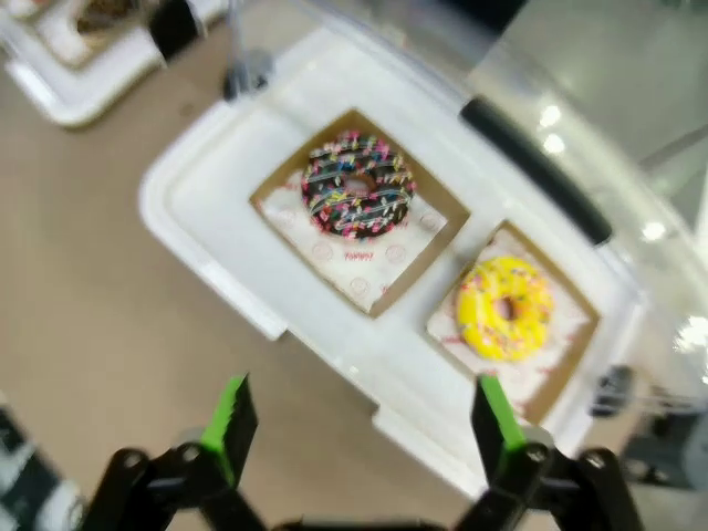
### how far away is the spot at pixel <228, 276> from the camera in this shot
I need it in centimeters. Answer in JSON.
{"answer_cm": 30.3}

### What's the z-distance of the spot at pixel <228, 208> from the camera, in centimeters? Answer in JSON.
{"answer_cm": 33.0}

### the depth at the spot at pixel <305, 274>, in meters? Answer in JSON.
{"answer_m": 0.332}

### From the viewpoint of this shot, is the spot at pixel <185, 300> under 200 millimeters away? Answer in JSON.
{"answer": false}

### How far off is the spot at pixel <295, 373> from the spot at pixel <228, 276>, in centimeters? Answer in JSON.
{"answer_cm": 9.8}

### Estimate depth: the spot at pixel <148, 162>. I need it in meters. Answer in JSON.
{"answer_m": 0.335}

